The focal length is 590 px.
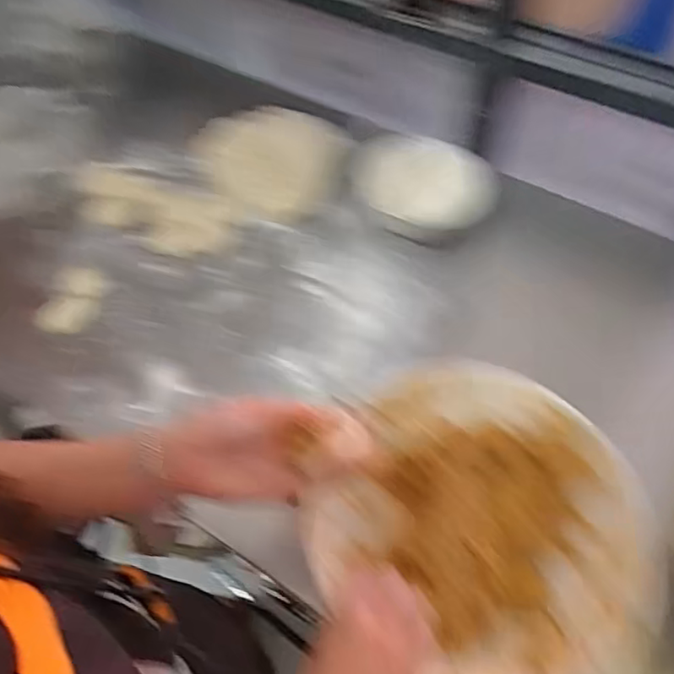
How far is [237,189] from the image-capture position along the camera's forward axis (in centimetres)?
80.2

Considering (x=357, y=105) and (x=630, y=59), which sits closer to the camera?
(x=630, y=59)

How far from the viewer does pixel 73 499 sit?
370mm

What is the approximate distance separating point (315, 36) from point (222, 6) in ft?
0.518

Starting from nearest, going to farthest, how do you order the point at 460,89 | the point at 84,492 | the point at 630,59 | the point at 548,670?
the point at 84,492, the point at 548,670, the point at 630,59, the point at 460,89

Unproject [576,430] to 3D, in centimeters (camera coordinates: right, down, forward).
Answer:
(20.8, 8.1, 51.0)

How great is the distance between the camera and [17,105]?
0.872 metres

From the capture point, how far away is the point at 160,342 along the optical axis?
69.3 centimetres

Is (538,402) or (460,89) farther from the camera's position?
(460,89)

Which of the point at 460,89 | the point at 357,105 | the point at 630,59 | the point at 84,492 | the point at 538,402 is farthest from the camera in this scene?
the point at 357,105

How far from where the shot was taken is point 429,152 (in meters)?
0.711

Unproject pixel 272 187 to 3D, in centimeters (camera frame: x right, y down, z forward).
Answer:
(-8.7, -20.2, 79.1)

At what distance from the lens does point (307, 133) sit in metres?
0.782

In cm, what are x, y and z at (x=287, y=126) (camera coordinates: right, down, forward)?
(-6.7, -28.5, 79.2)

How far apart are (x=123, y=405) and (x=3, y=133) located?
48.4 centimetres

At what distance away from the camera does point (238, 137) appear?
801 mm

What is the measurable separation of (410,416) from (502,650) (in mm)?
210

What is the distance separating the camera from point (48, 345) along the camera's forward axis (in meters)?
0.694

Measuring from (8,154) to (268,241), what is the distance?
1.339 ft

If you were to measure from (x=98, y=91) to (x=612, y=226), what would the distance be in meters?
0.790

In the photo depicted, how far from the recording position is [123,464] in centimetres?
38.6

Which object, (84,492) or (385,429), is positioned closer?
(84,492)

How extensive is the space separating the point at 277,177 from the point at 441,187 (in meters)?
0.222
